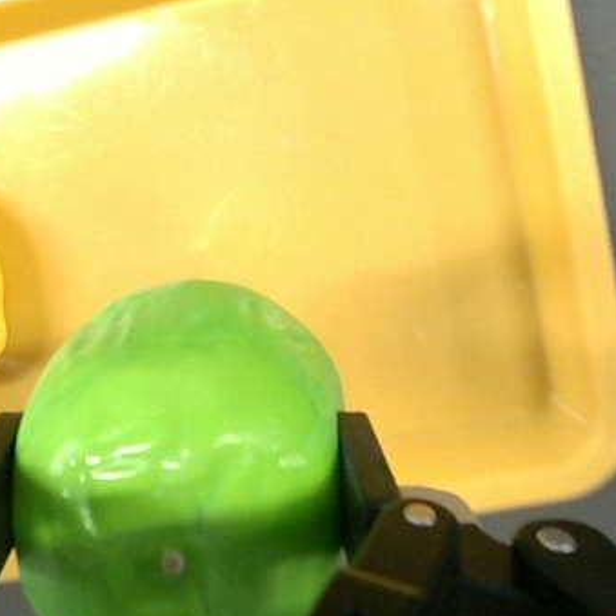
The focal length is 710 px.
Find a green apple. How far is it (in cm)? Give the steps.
Position in the image: (178, 442)
Edges: (17, 459), (337, 459)
Size in pixels = 337 - 17 = 320 px
Physical size ≈ 6.2 cm
Distance from the camera = focal length * physical size / size in pixels = 710 * 6.2 / 320 = 13.8 cm
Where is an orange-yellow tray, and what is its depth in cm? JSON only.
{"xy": [311, 100], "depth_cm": 30.9}
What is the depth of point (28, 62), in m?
0.32
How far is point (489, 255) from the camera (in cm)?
30.9
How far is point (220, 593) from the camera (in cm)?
12.6
